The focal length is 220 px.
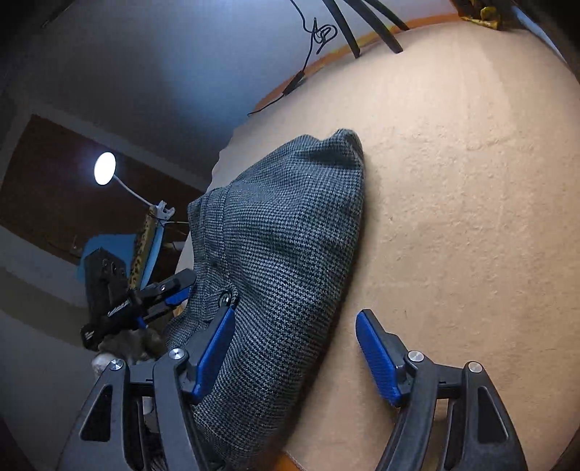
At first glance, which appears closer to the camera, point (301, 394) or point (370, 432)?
point (370, 432)

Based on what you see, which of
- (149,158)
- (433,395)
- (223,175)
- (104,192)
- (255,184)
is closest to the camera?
(433,395)

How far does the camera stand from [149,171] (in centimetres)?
137.4

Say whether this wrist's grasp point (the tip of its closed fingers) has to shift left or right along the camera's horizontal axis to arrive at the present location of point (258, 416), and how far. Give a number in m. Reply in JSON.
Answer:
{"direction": "left", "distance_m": 0.021}

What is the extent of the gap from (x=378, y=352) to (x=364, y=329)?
19 millimetres

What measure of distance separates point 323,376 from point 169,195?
5.590 ft

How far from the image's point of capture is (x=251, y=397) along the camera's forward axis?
0.357 ft

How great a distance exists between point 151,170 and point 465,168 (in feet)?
5.935

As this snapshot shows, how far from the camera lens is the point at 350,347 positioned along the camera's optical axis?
129 mm

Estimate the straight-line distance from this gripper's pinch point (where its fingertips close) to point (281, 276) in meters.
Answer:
0.021

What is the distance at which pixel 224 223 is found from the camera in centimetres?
18.3

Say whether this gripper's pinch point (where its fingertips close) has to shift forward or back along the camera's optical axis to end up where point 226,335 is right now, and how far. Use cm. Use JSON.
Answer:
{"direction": "back", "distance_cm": 2.8}

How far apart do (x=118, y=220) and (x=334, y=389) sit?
1.716 metres

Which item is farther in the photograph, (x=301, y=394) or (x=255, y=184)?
(x=255, y=184)

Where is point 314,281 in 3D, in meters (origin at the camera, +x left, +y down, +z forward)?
(-0.013, 0.018, 0.123)

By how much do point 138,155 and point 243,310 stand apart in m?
1.773

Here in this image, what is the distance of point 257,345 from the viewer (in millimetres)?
121

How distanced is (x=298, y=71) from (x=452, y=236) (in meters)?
0.516

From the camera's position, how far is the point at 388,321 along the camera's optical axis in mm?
119

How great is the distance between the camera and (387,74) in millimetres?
183

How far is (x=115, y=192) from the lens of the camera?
3.934 feet

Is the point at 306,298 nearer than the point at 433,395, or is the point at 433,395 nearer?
the point at 433,395

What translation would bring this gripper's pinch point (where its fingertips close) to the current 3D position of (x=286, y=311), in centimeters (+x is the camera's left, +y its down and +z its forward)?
(0.4, -0.1, -0.8)

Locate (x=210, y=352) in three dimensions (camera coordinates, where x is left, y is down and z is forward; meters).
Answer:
(0.033, 0.042, 0.080)

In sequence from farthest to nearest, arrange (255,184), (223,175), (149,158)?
(149,158)
(223,175)
(255,184)

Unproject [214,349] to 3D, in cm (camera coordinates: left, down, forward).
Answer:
(3.3, 4.3, 8.4)

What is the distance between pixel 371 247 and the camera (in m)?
0.146
